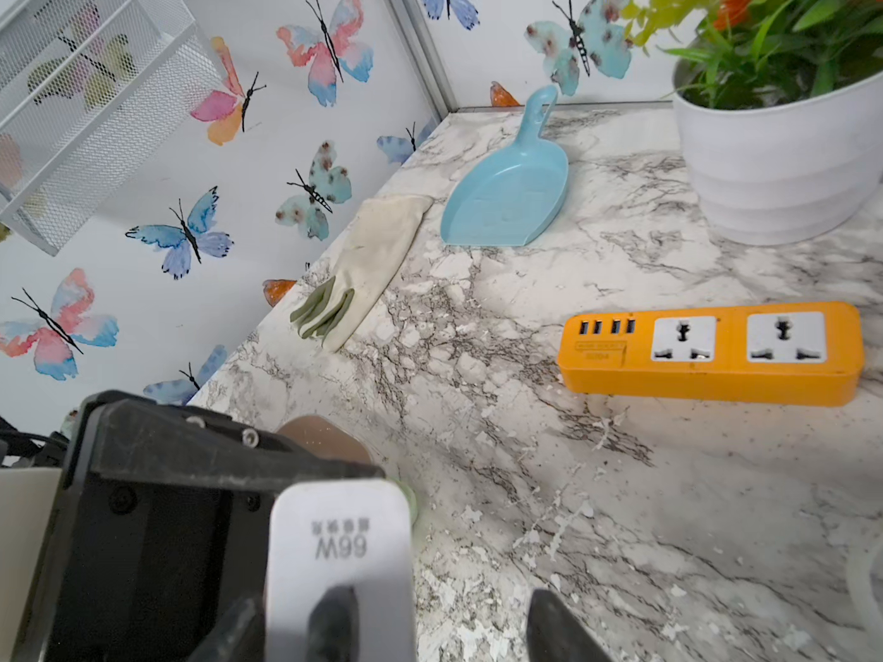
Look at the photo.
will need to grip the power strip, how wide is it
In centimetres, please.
5.5
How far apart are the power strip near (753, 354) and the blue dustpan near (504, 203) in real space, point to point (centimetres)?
30.9
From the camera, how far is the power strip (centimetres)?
25.3
